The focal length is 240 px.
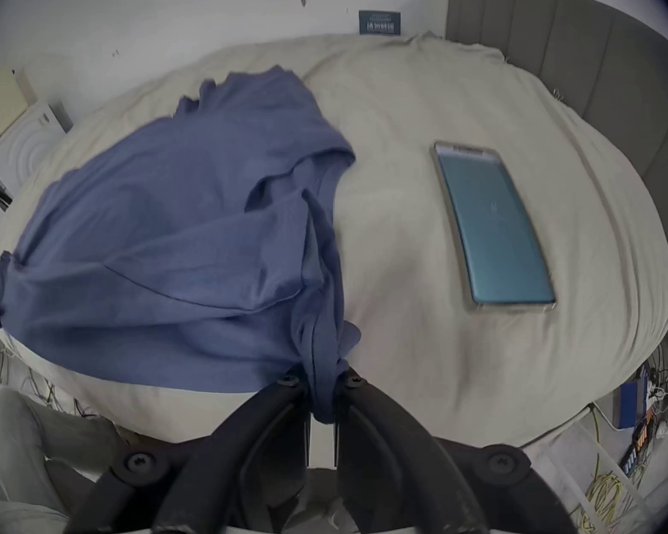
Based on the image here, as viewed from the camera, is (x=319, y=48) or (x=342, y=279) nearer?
(x=342, y=279)

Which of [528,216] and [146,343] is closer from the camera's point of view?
[146,343]

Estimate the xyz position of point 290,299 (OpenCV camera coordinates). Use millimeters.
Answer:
(-24, 18, 129)

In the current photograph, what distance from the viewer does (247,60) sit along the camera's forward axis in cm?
45.1

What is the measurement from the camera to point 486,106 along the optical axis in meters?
0.25

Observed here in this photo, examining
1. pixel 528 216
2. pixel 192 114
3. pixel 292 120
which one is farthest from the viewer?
pixel 192 114

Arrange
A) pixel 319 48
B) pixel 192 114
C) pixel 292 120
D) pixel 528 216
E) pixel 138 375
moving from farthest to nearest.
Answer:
1. pixel 319 48
2. pixel 192 114
3. pixel 292 120
4. pixel 528 216
5. pixel 138 375

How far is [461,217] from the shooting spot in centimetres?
15.8

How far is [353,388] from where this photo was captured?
0.08m

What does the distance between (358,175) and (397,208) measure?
0.05 metres

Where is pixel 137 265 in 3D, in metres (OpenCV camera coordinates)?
(-0.147, 0.000, 0.143)

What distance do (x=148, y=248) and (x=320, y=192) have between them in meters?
0.14

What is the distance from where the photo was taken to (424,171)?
0.621 ft

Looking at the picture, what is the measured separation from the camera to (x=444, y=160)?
0.19 m

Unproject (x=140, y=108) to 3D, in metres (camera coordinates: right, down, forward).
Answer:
(-0.457, -0.380, 0.368)

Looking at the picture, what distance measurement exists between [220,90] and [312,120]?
0.730 feet

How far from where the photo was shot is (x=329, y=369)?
0.321 ft

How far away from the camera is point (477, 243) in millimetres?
147

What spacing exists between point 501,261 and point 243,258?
0.17 metres

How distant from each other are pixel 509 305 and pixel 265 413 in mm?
149

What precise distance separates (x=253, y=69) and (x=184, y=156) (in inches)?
13.49

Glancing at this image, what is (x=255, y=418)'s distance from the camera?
6.2 cm

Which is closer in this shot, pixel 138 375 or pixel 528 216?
pixel 138 375
